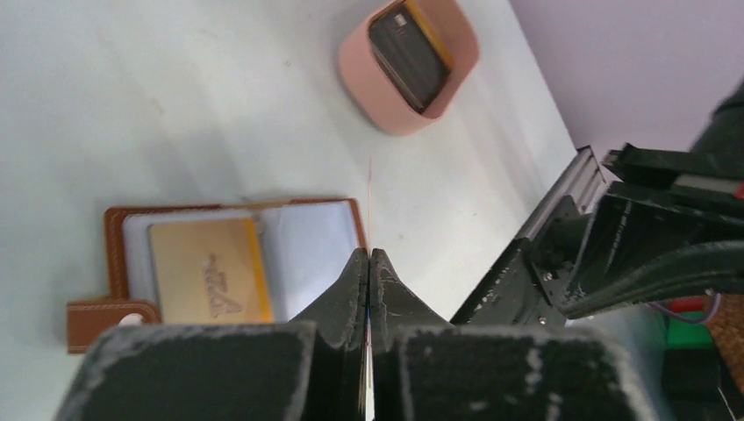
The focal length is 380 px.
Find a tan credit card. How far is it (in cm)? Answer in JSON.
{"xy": [212, 293], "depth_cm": 19.2}
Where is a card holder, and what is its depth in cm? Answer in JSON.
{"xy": [94, 315], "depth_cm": 15.8}
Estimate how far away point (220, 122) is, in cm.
23.5
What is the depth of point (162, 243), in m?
0.183
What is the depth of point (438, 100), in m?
0.371
